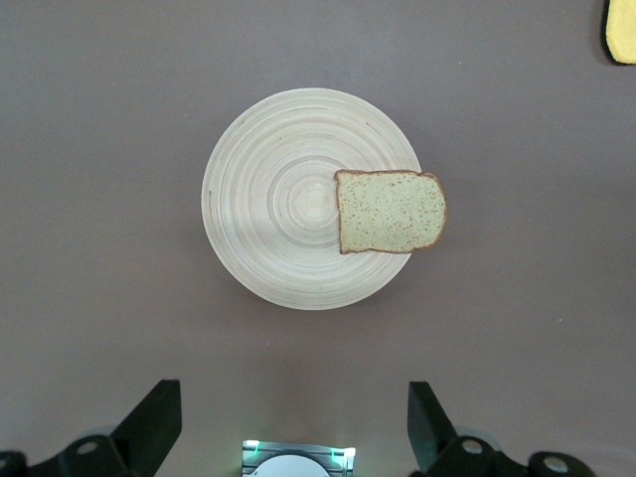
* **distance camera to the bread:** 50.5cm.
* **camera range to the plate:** 54.8cm.
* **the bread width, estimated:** 14.1cm.
